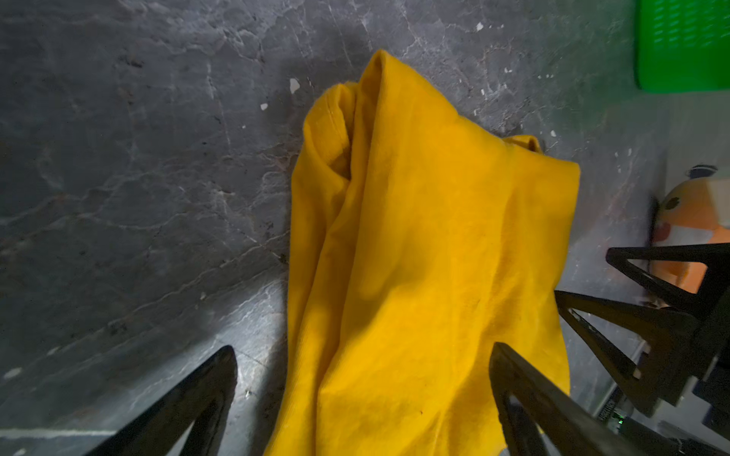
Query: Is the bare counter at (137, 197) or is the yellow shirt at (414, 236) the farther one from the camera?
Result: The yellow shirt
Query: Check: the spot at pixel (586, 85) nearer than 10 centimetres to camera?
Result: No
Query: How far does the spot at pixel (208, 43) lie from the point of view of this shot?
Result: Around 9.5 centimetres
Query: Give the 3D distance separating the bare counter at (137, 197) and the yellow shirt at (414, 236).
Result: Around 10.7 centimetres
